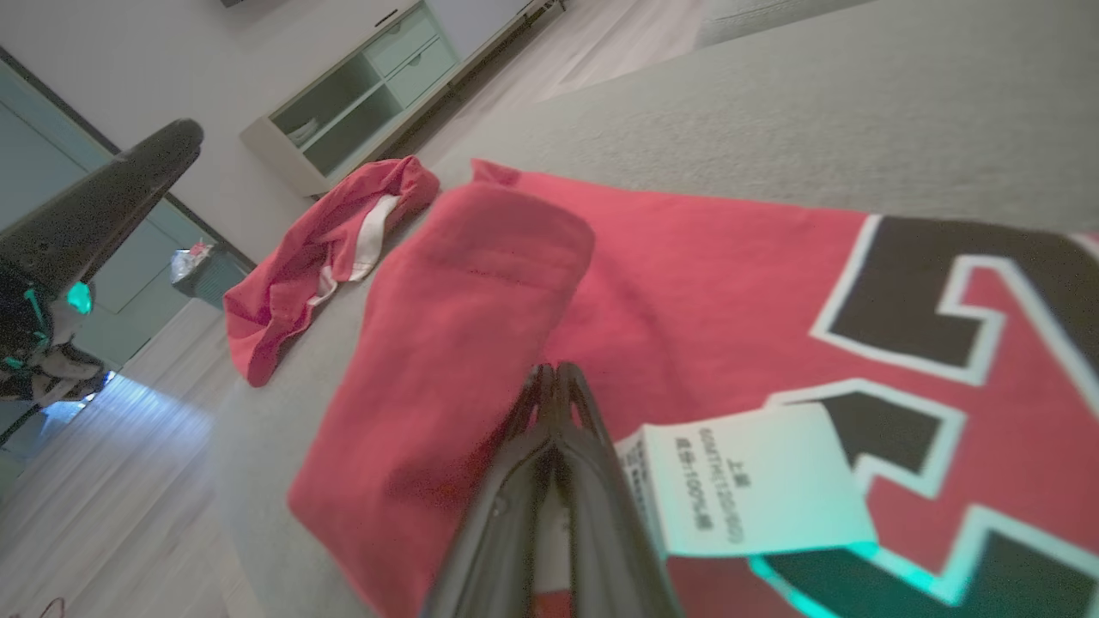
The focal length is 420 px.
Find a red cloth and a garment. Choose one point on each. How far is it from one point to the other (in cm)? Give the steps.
Red cloth: pixel (269, 307), depth ≈ 36.0 cm
Garment: pixel (723, 305), depth ≈ 10.4 cm
Difference in the image plane ≈ 28.5 cm
Depth difference = 36.0 − 10.4 = 25.6 cm
Total distance = √(difference in the image plane² + depth difference²) = √(28.5² + 25.6²) = 38.3 cm
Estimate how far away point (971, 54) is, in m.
0.15
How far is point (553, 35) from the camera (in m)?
2.35
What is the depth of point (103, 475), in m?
1.60
